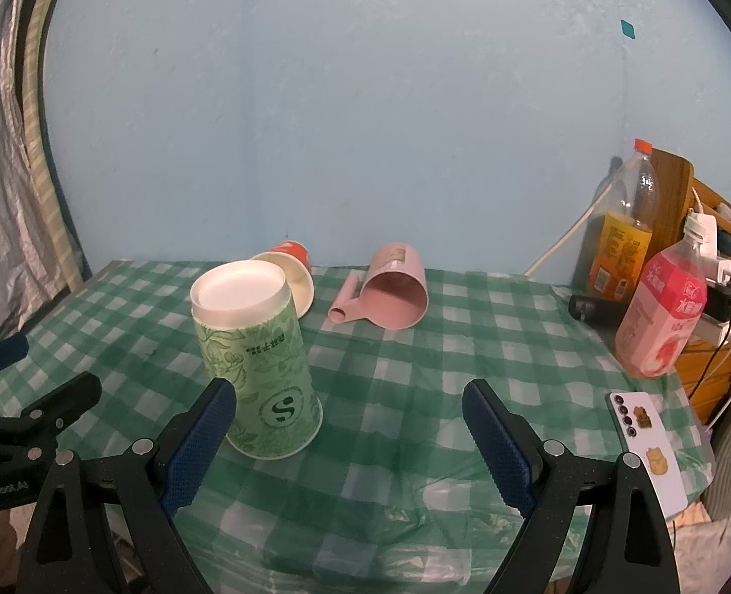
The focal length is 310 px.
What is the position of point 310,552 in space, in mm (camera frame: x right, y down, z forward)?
(-32, 160, 144)

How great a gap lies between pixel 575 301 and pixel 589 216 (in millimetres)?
147

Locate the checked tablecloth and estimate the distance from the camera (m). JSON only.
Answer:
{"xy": [413, 376], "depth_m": 0.287}

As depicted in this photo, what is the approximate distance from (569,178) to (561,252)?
0.119m

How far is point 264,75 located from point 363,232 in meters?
0.272

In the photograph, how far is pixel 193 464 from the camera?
0.219 feet

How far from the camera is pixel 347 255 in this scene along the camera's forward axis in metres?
0.466

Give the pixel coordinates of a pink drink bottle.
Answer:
[662,316]

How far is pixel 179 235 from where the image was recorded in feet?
1.520

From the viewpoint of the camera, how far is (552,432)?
221mm

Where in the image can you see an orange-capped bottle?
(622, 230)

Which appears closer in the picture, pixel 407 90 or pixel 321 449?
pixel 321 449

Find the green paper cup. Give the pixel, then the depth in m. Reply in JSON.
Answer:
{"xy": [258, 371], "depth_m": 0.166}

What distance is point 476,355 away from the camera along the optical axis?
31.2cm

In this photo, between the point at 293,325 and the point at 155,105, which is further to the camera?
the point at 155,105

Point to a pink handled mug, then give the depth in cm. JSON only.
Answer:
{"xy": [395, 291], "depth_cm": 39.3}

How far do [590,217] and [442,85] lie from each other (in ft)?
0.972

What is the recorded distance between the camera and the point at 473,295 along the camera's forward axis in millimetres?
415

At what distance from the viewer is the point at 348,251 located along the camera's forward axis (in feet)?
1.515

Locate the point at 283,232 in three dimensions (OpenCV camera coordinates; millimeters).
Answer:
(-124, -98, 452)

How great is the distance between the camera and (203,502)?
164 mm

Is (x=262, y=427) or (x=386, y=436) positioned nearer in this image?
(x=262, y=427)
